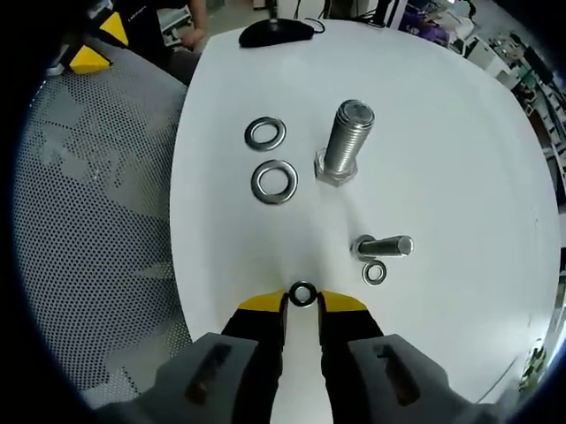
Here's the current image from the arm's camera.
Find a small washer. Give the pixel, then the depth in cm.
302,293, 12.2 centimetres
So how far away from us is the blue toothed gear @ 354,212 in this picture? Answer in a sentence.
No blue toothed gear in view, so I can't say.
